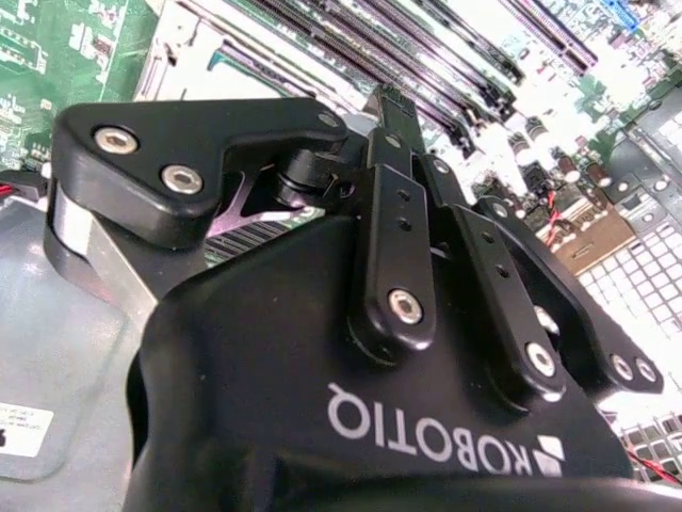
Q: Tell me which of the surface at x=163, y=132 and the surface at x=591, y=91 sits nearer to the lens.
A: the surface at x=163, y=132
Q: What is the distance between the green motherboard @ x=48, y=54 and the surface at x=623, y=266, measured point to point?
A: approx. 25.2 centimetres
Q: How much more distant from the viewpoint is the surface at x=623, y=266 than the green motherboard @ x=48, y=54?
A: approx. 2.5 centimetres
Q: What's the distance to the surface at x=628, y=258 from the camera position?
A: approx. 18.5 centimetres
